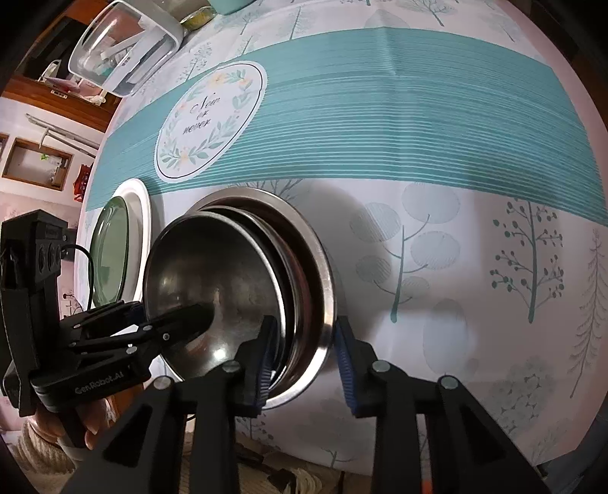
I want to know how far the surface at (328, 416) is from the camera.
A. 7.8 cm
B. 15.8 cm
B
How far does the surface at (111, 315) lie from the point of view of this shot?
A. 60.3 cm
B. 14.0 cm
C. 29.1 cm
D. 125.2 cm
B
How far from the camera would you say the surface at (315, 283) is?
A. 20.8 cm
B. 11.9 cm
B
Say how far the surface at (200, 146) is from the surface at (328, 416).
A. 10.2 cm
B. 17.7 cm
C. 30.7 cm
C
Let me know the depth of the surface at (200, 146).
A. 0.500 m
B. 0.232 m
B
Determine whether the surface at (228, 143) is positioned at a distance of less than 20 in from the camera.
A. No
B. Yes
B
